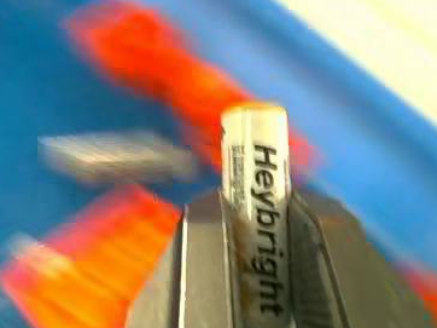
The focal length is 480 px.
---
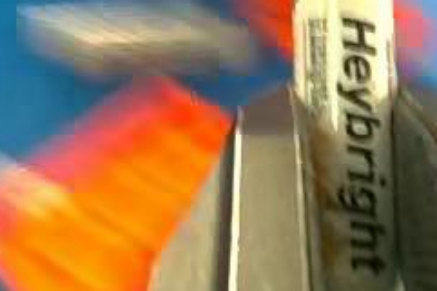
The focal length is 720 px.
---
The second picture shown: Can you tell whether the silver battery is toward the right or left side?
Left
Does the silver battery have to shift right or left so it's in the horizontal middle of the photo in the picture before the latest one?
Right
